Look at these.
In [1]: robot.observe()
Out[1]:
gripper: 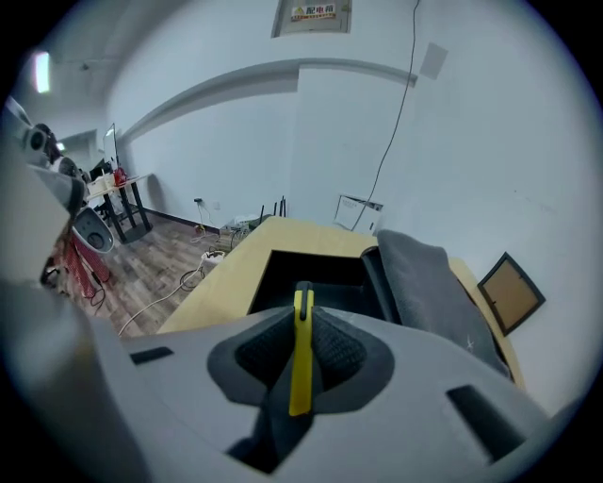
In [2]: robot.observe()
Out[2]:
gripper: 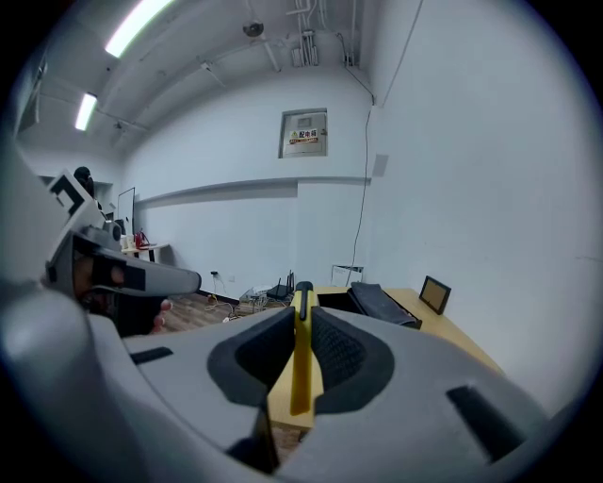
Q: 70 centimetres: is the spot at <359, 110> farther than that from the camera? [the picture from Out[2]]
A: yep
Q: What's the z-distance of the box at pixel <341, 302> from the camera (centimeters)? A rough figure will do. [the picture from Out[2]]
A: 51
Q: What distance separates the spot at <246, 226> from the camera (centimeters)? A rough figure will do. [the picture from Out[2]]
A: 151
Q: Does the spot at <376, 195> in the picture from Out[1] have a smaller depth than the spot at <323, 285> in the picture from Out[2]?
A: yep
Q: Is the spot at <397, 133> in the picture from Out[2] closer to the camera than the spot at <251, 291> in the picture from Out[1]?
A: nope
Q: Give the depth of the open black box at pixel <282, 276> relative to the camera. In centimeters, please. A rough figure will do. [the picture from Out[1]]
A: 20
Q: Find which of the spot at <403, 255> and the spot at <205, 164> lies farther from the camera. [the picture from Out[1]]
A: spot at <205, 164>
